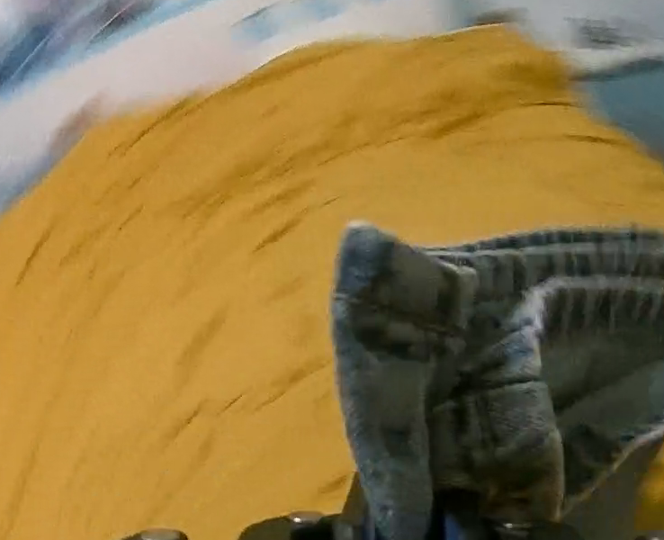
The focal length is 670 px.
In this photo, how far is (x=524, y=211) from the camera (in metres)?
0.648

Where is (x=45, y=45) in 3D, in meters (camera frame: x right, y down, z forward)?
(-0.871, -0.682, 1.827)

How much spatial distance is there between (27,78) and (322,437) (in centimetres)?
184.6

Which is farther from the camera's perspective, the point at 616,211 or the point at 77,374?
the point at 77,374

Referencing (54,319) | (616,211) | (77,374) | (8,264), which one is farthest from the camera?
(8,264)

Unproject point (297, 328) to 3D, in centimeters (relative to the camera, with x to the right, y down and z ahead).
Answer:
(-3.1, 5.2, 60.8)

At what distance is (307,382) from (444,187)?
361 millimetres

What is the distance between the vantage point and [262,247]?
84.2 centimetres

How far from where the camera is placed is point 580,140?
78.8 centimetres

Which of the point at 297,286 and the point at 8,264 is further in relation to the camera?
the point at 8,264

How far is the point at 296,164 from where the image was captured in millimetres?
1104

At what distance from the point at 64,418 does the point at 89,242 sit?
0.616 m

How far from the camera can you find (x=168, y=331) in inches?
28.33

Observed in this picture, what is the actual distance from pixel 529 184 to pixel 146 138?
953 mm

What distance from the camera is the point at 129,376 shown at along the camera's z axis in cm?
66.1

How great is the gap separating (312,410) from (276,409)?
3.4 cm

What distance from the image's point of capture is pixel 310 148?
1113mm

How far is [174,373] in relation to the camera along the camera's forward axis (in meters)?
0.623

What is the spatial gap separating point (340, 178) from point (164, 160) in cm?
49.3

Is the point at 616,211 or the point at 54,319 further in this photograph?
the point at 54,319

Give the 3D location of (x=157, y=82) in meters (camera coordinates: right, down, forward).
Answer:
(-0.486, -0.520, 1.778)

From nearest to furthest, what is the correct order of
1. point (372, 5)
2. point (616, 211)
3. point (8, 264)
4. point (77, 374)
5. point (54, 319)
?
point (616, 211)
point (77, 374)
point (54, 319)
point (8, 264)
point (372, 5)

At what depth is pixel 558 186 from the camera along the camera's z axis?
672 mm
